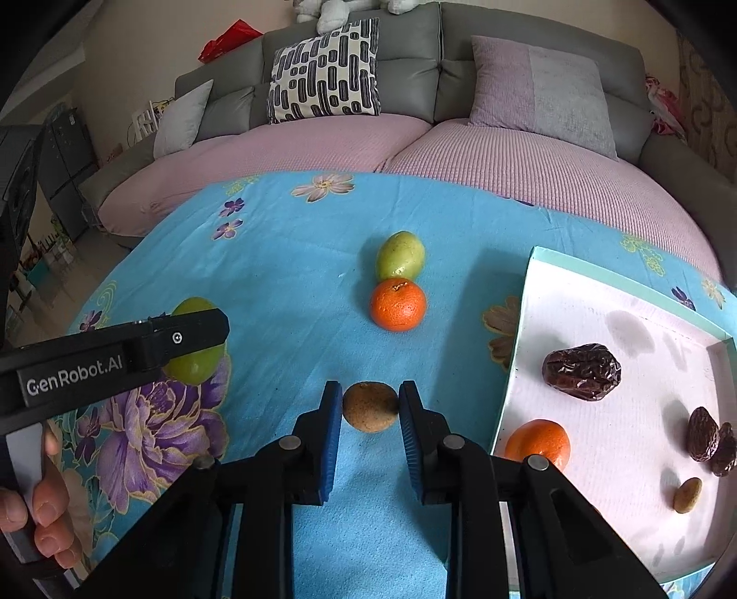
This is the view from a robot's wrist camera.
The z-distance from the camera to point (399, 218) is 27.9 centimeters.
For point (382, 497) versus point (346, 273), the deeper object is point (346, 273).
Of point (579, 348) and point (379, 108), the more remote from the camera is point (379, 108).
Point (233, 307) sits 22.6 centimeters from the camera.
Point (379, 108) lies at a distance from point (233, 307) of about 74.6 centimeters.
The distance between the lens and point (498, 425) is 11.7 centimeters.
